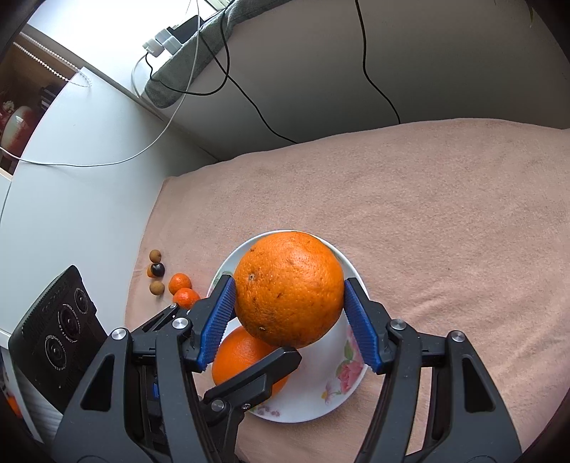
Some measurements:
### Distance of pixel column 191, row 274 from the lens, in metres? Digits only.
0.305

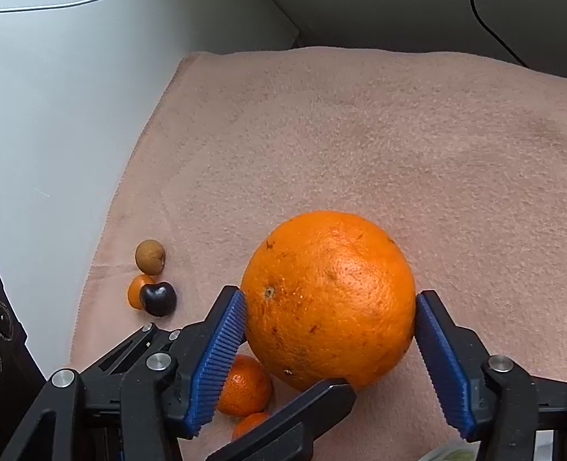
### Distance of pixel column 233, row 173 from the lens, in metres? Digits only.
0.235

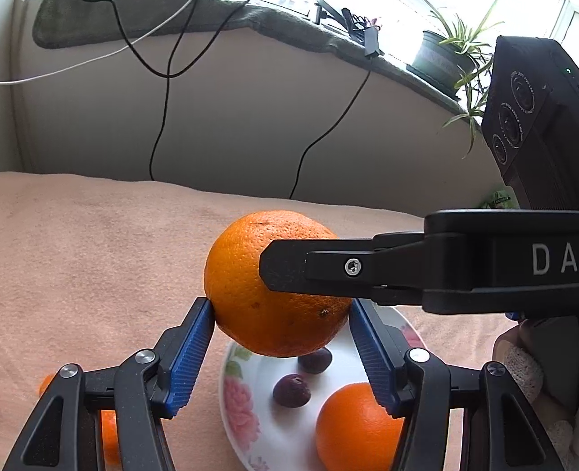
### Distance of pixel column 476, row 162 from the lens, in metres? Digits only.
0.578

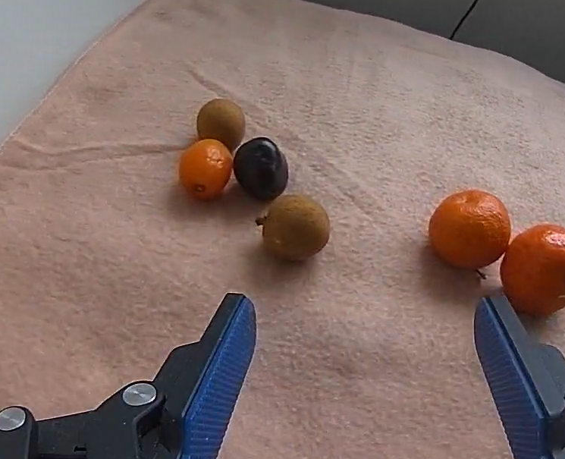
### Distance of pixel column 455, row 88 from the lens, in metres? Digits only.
0.293

